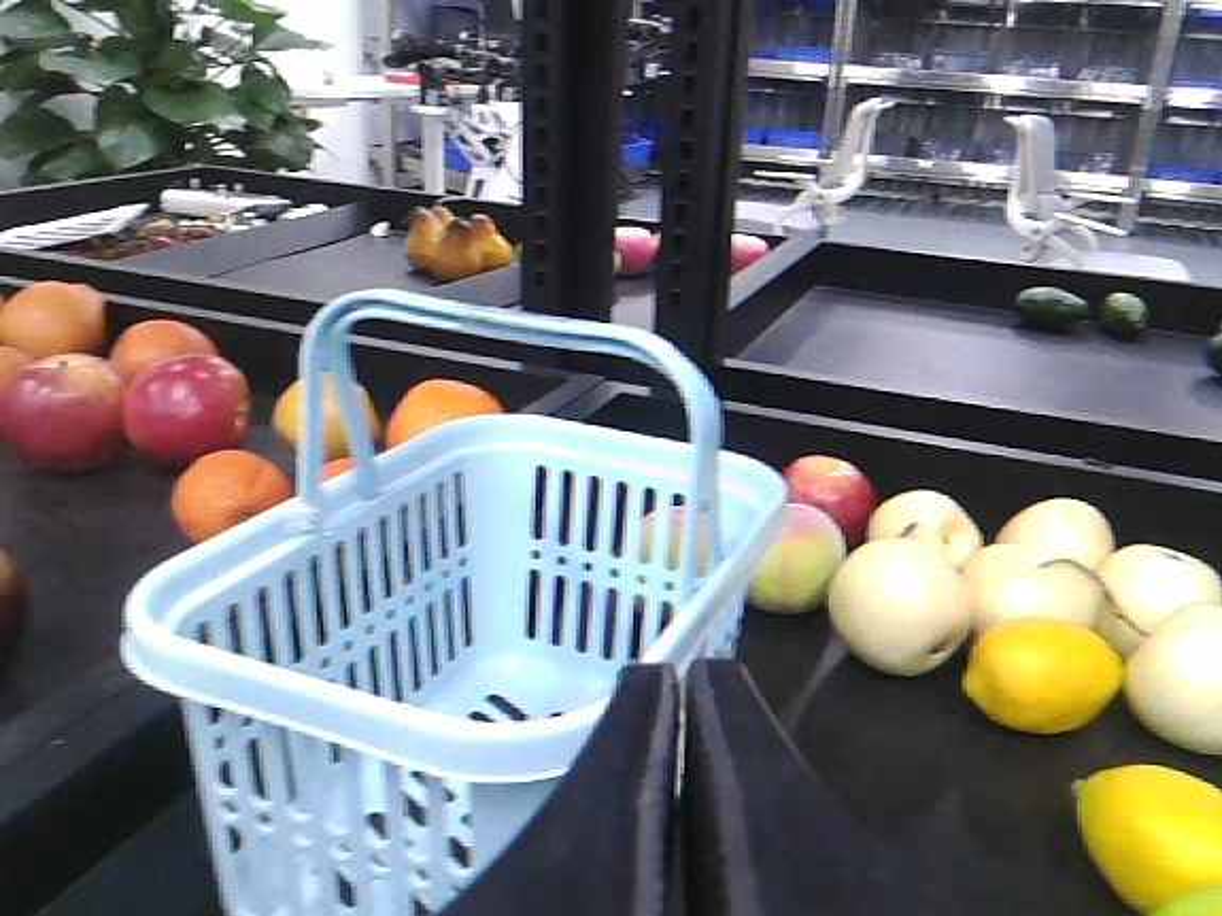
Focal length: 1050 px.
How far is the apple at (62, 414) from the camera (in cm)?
84.0
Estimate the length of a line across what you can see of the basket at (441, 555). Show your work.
Physical size ≈ 23.9 cm
Endpoints: (195, 773), (675, 349)
Size in the image = √((675 - 195)² + (773 - 349)²) = 640 px
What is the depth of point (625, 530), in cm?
58.8
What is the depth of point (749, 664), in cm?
65.9
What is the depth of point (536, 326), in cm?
40.2
